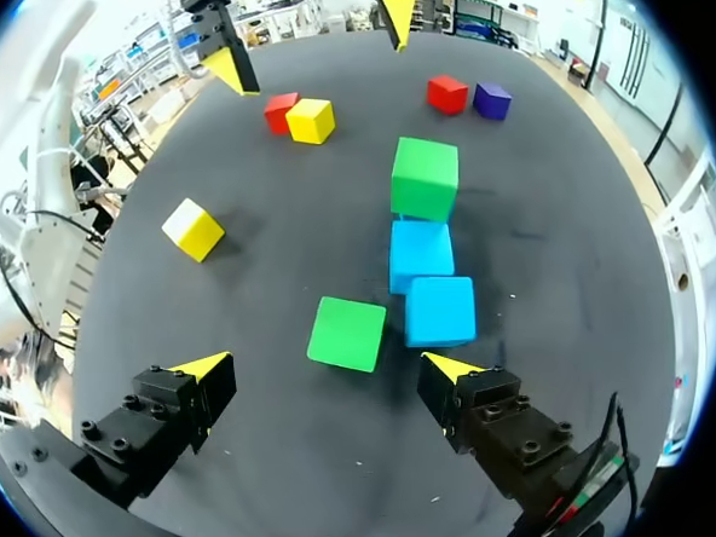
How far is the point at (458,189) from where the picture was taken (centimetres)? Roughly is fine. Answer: 17
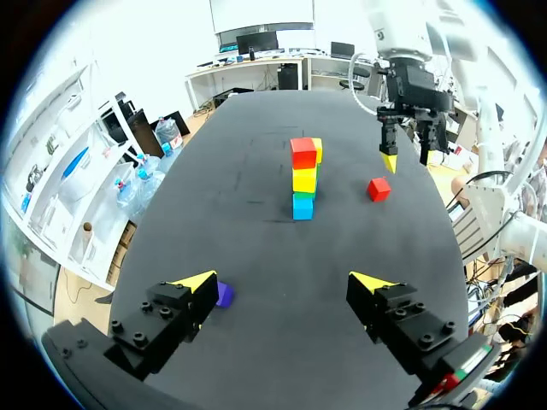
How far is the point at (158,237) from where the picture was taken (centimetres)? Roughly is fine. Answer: 29
